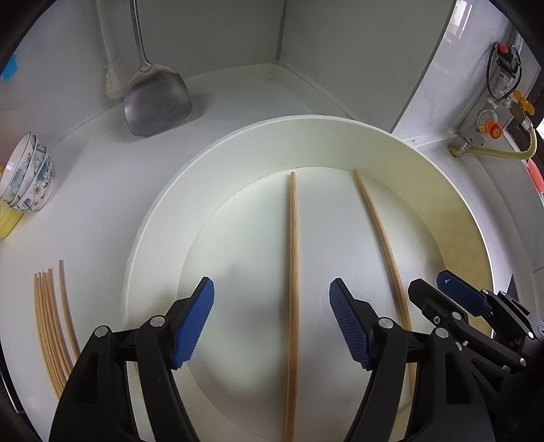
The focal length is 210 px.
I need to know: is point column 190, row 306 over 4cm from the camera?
yes
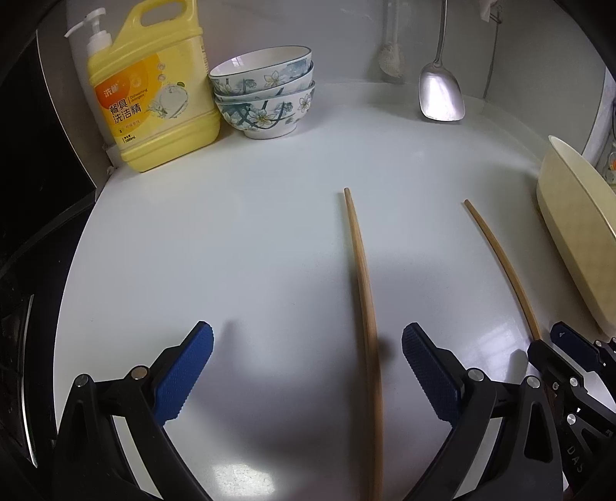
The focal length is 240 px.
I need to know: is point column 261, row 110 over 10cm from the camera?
yes
